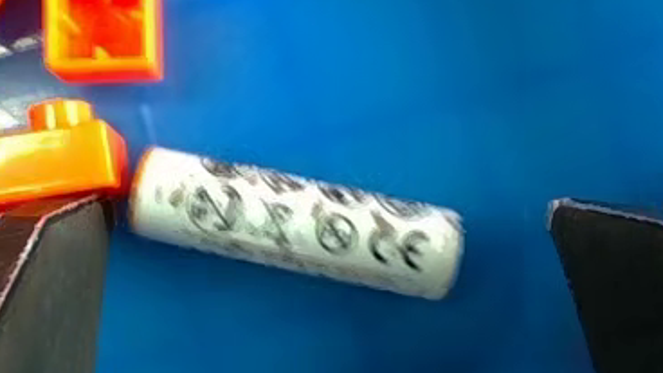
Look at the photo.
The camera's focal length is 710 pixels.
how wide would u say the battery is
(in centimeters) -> 1.3cm
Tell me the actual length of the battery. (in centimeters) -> 4.8cm
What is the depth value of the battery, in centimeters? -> 10.2cm
